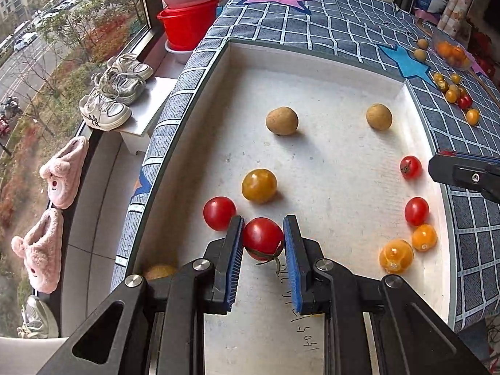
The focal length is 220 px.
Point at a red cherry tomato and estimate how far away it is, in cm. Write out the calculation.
Pixel: (220, 210)
Opposite edges: (210, 227), (227, 197)
Size in pixels = sqrt((227 - 210)^2 + (227 - 197)^2) = 34 px
Actual size: about 2.1 cm
Depth = focal length * actual size / size in pixels = 220 * 2.1 / 34 = 13.6 cm
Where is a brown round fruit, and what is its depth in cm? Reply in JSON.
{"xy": [380, 118], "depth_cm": 18.8}
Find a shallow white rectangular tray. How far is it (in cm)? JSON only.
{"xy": [345, 190], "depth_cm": 16.5}
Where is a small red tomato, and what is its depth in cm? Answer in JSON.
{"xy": [416, 210], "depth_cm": 14.3}
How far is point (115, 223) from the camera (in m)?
0.662
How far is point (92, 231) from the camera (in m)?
0.610
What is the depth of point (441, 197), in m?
0.138
